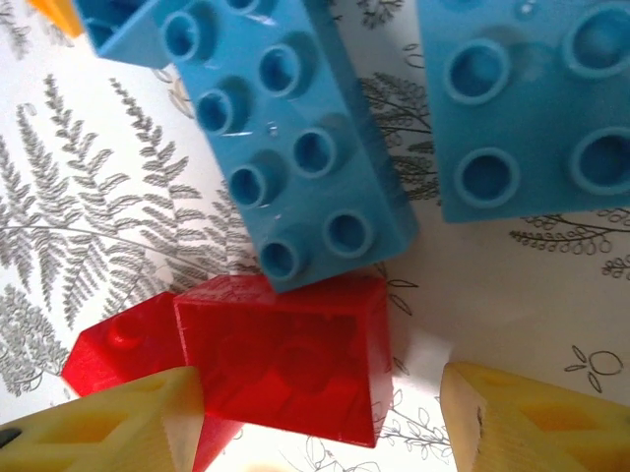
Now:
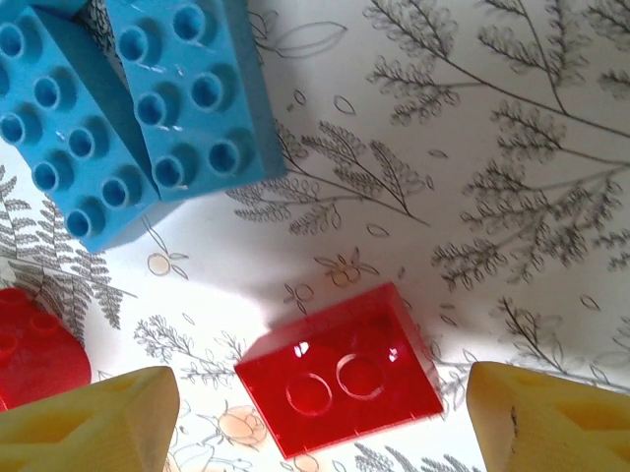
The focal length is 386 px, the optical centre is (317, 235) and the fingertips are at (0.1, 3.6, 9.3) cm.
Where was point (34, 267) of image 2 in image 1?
[197, 271]
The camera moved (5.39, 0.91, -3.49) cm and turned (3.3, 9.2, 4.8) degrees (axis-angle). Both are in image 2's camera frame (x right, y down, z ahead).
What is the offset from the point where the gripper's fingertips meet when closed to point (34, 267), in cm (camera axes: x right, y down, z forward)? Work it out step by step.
In image 1: (197, 271)
Lens distortion: small
Corrected for the turn = (197, 271) rotated by (-3.3, -9.2, -4.8) degrees = (128, 310)
Parallax in x = 128 − 34 = 94 px
Pixels from centre = 128 − 317 = -189 px
Depth = (focal length × move right − pixels from centre × move ahead) / parallax = (386 × 5.39 − (-189) × (-3.49)) / 94 = (2080.54 − 659.61) / 94 = 1420.93 / 94 = 15.1 cm
Right of the camera = (x − centre x) × depth / focal length = (34 − 317) × 15.1 / 386 = -11.1 cm
Down from the camera = (y − centre y) × depth / focal length = (267 − 235) × 15.1 / 386 = 1.3 cm
From the fingertips = (right, down, depth) − fingertips = (-11.1, 1.3, 15.1) − (0.1, 3.6, 9.3) = (-11.2, -2.3, 5.8) cm
Between the fingers? no
